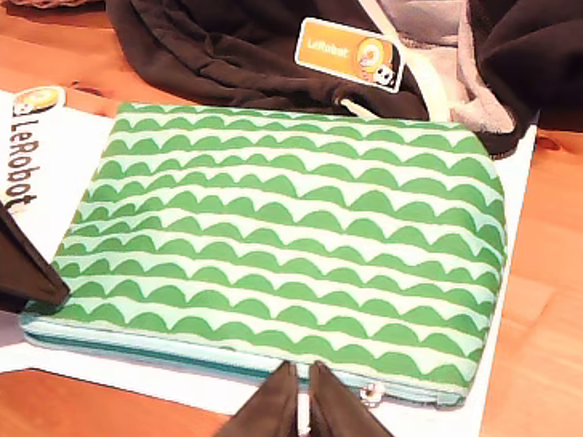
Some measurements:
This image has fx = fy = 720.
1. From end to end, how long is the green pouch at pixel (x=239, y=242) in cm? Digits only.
21.7
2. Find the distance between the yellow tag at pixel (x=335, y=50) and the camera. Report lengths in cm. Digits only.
54.0
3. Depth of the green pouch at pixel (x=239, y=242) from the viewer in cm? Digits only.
33.9
